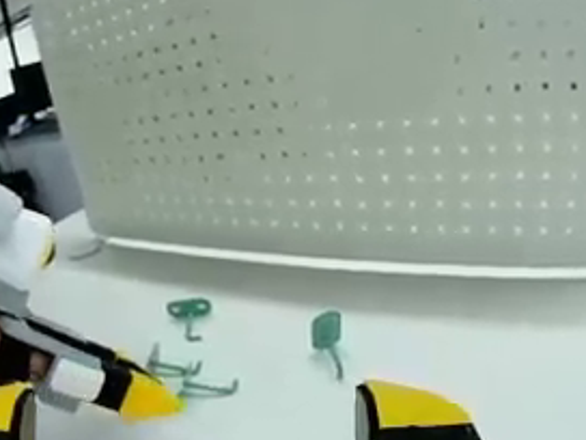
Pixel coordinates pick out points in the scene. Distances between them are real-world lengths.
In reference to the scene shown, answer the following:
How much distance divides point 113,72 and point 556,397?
55.9 cm

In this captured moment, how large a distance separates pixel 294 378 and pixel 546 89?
310 millimetres

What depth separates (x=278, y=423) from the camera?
0.303 meters

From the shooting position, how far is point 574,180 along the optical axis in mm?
350

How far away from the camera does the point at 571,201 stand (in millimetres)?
359

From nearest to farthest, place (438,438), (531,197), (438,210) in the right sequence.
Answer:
(438,438), (531,197), (438,210)

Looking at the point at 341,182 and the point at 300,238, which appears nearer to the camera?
the point at 341,182

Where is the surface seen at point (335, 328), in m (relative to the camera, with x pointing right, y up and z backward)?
(0.036, -0.087, -0.360)

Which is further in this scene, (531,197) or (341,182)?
(341,182)

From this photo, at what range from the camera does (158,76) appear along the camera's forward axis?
0.476 metres

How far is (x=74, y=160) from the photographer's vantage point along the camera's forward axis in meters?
0.598

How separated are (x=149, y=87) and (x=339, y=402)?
1.269ft

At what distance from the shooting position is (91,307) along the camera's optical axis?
477 mm

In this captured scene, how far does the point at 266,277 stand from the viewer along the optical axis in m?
0.498

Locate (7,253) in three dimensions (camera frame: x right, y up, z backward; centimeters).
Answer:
(-16.0, -2.2, -22.1)

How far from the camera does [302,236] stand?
0.492 metres

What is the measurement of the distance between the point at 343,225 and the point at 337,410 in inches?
8.14

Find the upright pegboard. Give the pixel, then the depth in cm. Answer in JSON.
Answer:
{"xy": [406, 65], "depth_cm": 37.0}
